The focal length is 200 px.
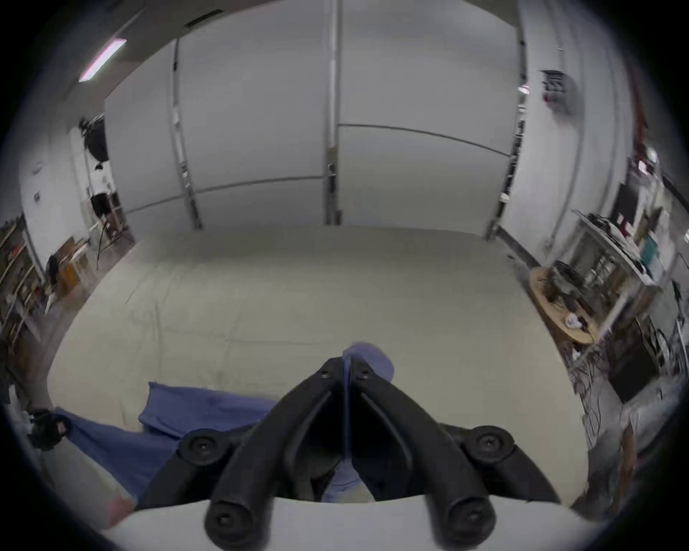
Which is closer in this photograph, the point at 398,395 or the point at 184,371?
the point at 398,395

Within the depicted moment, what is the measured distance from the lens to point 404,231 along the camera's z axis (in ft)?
2.854

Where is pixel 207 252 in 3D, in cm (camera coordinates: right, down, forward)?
(-59.5, -10.4, 75.6)

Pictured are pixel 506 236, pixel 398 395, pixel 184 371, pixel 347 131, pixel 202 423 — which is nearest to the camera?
pixel 398 395

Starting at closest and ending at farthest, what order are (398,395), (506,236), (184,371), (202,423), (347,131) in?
1. (398,395)
2. (202,423)
3. (184,371)
4. (347,131)
5. (506,236)

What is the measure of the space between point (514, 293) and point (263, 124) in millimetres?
1452

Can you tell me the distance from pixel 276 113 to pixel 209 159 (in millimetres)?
534

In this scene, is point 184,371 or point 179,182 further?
point 179,182

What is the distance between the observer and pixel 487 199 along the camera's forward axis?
116.8 centimetres

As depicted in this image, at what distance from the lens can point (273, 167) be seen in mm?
1073

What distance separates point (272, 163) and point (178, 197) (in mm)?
807

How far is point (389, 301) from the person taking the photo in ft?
1.811

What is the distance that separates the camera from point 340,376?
9.1cm

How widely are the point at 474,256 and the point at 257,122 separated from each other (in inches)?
51.86

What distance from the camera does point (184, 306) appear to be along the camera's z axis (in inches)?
20.42

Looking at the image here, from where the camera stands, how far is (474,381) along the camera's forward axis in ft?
1.180

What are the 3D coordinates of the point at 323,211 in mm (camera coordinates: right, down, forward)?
(-136, -413, 1268)

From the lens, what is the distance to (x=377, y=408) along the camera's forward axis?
0.221 ft

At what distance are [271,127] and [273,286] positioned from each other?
958mm

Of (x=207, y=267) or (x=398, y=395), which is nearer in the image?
(x=398, y=395)

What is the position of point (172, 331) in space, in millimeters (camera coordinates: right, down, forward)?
(-499, 163, 442)

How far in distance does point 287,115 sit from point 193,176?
30.15 inches

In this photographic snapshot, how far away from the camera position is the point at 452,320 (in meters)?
0.494
